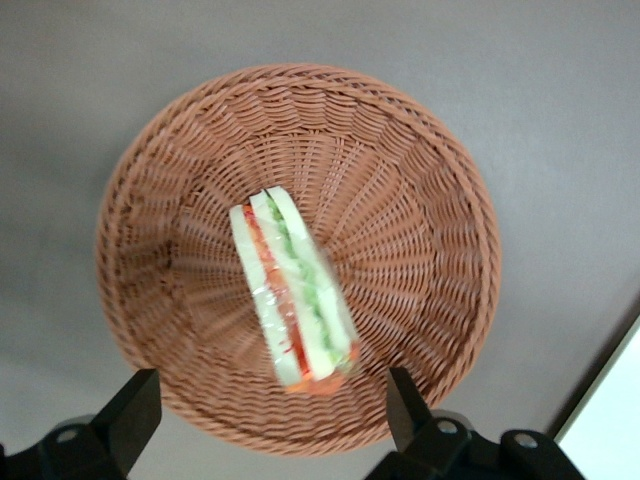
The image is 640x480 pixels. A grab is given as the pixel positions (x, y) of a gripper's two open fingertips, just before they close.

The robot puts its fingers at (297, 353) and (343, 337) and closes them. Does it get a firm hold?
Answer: No

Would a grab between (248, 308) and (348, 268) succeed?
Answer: Yes

